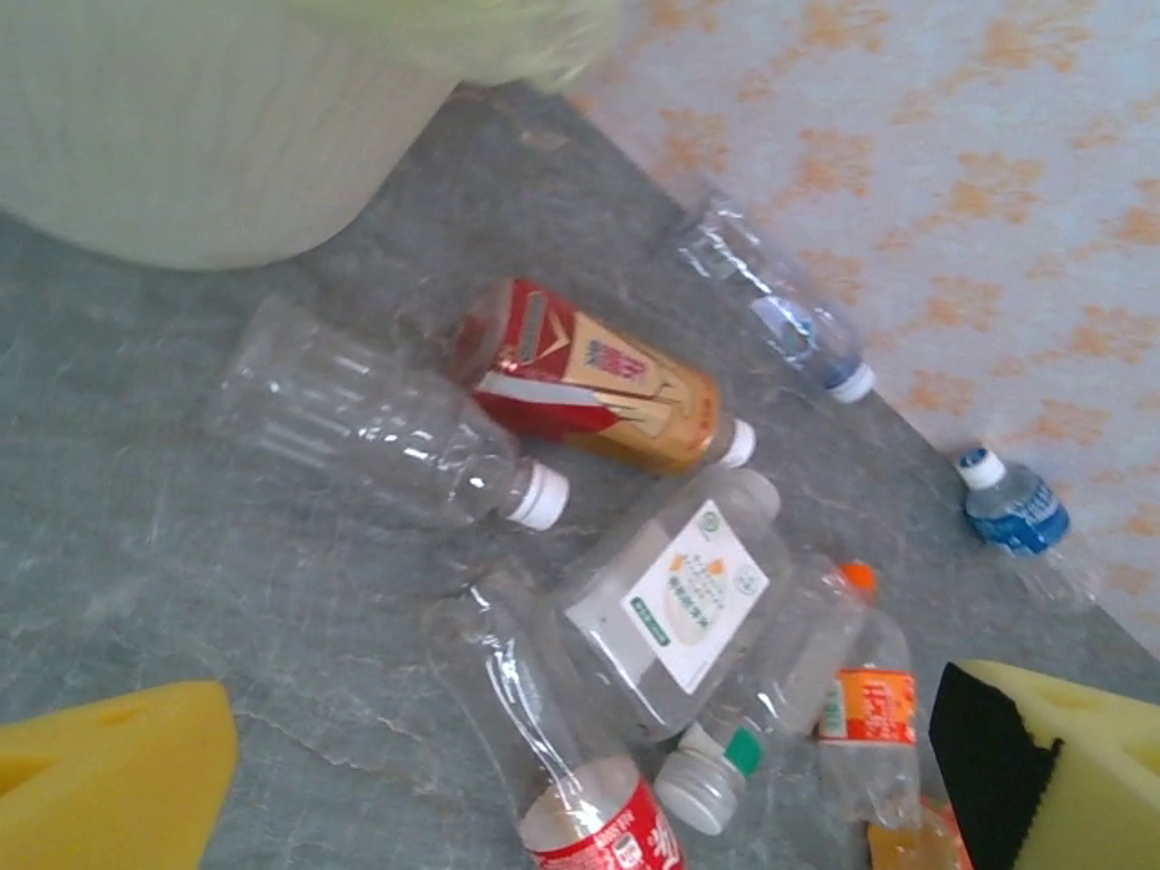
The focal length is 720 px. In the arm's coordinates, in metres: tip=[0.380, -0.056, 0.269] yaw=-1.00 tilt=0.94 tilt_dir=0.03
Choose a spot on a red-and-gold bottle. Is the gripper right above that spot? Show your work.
Red-and-gold bottle: pixel (589, 385)
Going straight down, the gripper lands at: (237, 682)
Gap right in the picture ~ 0.132 m
Gap up in the picture ~ 0.137 m
Picture right, in the arm's axes = (cos(yaw), sin(yaw)) = (cos(-1.00), sin(-1.00)) = (0.540, -0.841)
Picture up, in the arm's axes = (-sin(yaw), cos(yaw)) = (0.841, 0.540)
Move = gap right * picture right + gap up * picture up = 0.132 * (0.540, -0.841) + 0.137 * (0.841, 0.540) = (0.186, -0.037) m
New position = tip + move = (0.380, -0.056) + (0.186, -0.037) = (0.566, -0.093) m
Distance to move = sqrt(0.186**2 + (-0.037)**2) = 0.190 m
Lined up (within 0.02 m)? 0.190 >= 0.02, so no
